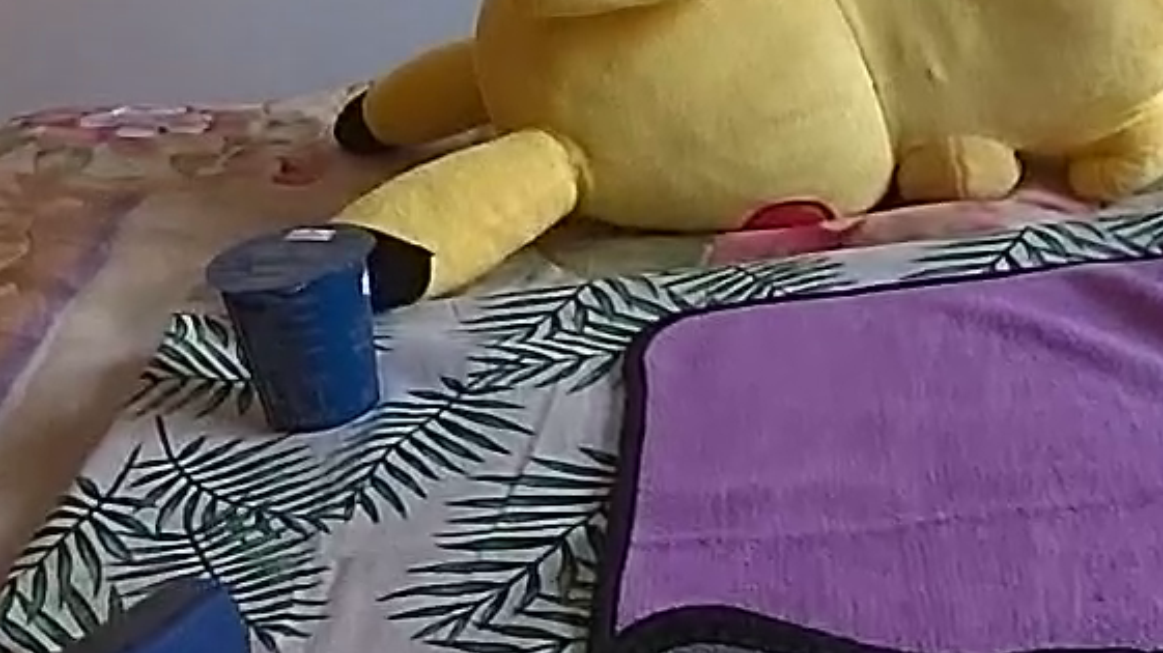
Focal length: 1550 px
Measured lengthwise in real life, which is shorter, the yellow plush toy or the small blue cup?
The small blue cup
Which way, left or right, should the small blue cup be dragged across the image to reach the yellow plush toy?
Right
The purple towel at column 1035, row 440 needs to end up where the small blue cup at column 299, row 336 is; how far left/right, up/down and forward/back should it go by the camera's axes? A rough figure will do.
27 cm left / 3 cm up / 6 cm forward
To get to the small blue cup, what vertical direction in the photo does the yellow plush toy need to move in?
Down
